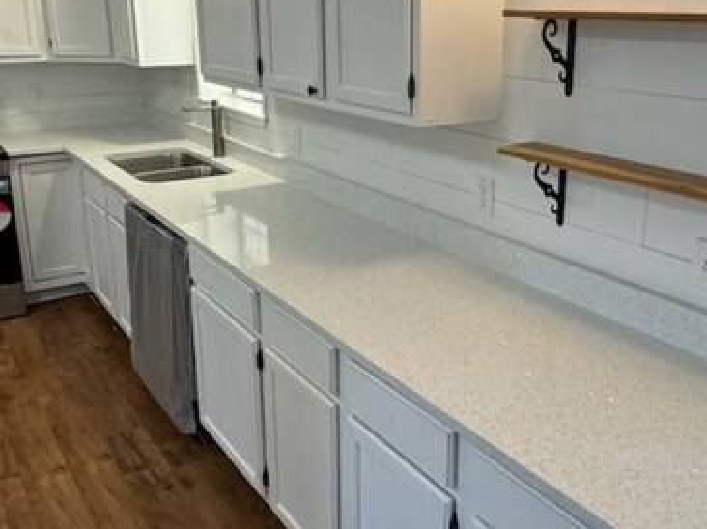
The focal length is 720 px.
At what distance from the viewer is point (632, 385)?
1.44 m

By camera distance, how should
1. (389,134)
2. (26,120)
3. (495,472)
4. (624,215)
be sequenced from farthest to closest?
(26,120)
(389,134)
(624,215)
(495,472)

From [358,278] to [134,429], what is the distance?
4.73 ft

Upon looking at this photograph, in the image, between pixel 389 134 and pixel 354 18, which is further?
pixel 389 134

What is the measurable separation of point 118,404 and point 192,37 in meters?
1.82

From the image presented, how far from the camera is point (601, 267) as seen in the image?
1.75 m

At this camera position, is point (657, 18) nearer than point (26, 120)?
Yes

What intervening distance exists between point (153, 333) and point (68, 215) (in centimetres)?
145

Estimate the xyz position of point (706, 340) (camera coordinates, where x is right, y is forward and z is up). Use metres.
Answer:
(0.77, 1.51, -0.17)

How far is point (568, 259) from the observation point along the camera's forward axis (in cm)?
183

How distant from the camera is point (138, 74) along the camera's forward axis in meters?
4.64

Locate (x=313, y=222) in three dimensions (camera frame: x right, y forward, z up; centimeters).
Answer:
(-14, 258, 15)

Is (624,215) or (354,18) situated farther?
(354,18)

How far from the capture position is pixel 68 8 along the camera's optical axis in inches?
155

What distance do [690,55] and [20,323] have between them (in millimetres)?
3639

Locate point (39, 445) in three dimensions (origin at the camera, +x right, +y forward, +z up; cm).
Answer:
(-118, 296, -67)

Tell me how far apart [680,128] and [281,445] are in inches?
54.9

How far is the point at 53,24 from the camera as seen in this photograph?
3.98 meters

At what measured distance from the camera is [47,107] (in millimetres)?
4448

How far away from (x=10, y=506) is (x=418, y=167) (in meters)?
1.78

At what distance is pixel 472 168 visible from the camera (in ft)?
6.90

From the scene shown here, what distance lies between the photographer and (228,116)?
11.8 feet

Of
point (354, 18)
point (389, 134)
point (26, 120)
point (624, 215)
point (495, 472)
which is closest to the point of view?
point (495, 472)
